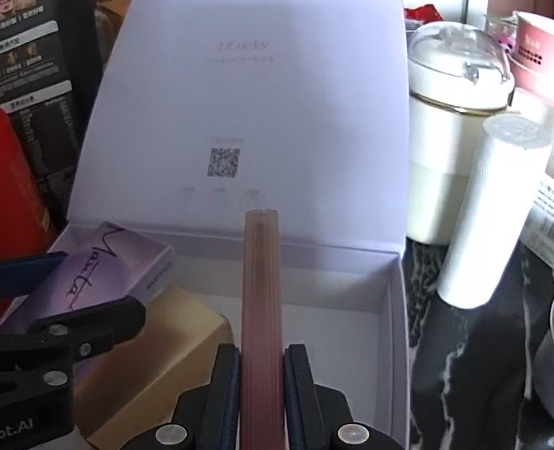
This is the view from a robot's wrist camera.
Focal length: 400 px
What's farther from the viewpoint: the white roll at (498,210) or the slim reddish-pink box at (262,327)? the white roll
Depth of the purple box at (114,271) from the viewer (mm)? 166 millimetres
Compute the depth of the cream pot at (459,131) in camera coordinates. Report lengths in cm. 23.3 centimetres
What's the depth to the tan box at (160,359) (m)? 0.189 metres
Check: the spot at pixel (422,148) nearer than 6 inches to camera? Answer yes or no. no
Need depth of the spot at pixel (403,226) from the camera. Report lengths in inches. 8.7 inches
